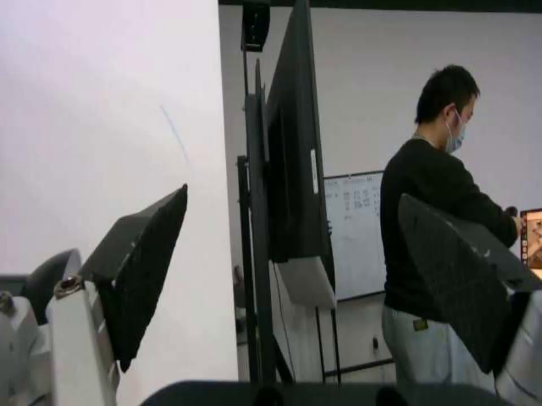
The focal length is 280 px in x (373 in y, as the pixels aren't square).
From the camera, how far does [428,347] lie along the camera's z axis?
1113 mm

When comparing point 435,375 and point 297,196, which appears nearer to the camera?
point 297,196

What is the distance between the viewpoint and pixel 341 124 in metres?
3.009

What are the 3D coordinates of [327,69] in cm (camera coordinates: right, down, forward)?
(63.9, -114.8, 307.0)

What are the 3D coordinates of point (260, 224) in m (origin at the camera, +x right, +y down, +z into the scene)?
(-0.027, 0.038, 0.809)

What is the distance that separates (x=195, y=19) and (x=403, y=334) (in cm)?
119.2

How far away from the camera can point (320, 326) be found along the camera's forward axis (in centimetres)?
270.8

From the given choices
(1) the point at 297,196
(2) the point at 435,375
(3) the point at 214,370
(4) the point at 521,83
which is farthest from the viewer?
(4) the point at 521,83

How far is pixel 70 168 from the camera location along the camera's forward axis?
2.090ft

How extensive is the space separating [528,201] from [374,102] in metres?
1.973

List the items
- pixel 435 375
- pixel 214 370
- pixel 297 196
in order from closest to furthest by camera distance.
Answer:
pixel 214 370
pixel 297 196
pixel 435 375

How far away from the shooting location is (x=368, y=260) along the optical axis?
109.02 inches

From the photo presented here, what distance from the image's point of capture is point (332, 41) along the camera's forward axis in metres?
3.117

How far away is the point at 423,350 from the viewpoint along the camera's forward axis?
44.18 inches

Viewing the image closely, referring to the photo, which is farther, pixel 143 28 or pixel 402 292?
pixel 402 292

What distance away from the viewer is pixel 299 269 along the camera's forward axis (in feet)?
6.120

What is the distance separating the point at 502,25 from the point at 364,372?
3.512m

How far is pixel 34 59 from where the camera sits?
64.6cm

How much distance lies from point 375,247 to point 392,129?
103.6cm

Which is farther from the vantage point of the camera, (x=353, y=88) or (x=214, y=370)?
(x=353, y=88)

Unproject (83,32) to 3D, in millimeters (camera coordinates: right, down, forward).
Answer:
(-455, -319, 667)

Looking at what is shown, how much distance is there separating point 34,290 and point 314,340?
267.5cm

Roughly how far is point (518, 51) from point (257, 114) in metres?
4.058
